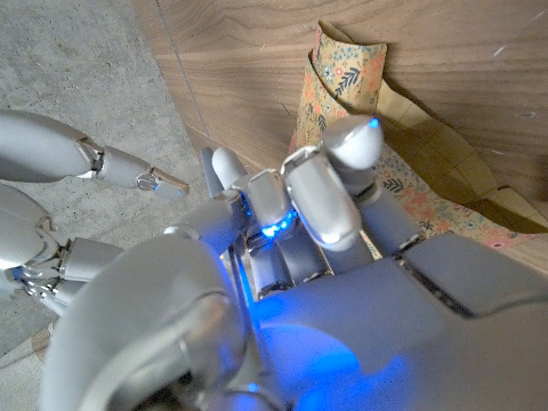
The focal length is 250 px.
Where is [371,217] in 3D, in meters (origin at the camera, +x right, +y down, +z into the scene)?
(0.037, 0.004, 0.094)

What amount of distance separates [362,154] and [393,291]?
1.59 inches

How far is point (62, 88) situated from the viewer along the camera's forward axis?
66.9 cm

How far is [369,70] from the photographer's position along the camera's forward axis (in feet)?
0.55

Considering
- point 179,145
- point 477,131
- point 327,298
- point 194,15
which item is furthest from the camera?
point 179,145

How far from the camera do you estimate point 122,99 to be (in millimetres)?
740

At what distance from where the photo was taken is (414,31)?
0.16 m

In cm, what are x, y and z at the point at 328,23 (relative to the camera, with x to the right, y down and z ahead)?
(4.6, -13.8, 21.2)

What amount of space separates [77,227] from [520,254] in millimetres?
989

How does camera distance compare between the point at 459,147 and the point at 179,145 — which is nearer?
the point at 459,147

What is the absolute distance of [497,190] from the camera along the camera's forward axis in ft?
0.52

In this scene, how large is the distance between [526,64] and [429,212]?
8.2 centimetres

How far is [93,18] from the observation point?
65.4 cm

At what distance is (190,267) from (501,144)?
0.18 m

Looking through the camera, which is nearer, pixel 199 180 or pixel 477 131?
pixel 477 131

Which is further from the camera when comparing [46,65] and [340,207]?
[46,65]

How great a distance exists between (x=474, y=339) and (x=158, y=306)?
0.07 meters

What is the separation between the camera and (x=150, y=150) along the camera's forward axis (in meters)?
0.82

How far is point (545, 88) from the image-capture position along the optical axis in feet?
0.41

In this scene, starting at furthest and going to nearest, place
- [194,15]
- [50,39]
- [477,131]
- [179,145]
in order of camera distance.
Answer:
[179,145] > [50,39] > [194,15] > [477,131]

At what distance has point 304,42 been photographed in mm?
244

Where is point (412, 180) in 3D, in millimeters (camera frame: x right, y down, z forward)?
(87, -14, 156)

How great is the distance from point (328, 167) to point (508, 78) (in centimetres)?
13.0
